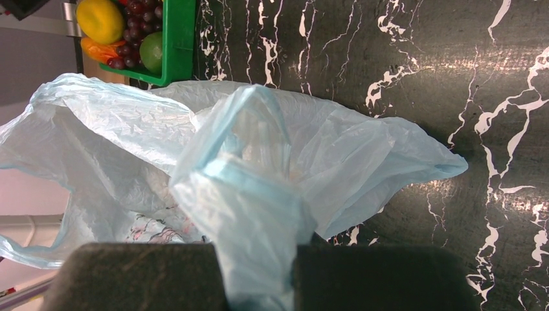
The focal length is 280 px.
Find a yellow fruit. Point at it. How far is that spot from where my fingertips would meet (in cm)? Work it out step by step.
Where the fingertips would meet: at (271, 194), depth ≈ 14.9 cm
Yellow fruit: at (100, 19), depth ≈ 46.4 cm
Forward = object depth − fingertip depth = 46.4 − 14.9 = 31.5 cm
Right of the fingertips ≈ -29.1 cm
Down from the fingertips ≈ -25.2 cm
Total distance = √(forward² + right² + down²) = √(31.5² + (-29.1)² + (-25.2)²) = 49.7 cm
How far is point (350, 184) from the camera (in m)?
0.229
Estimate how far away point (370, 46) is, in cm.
30.5
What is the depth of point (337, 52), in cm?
32.8
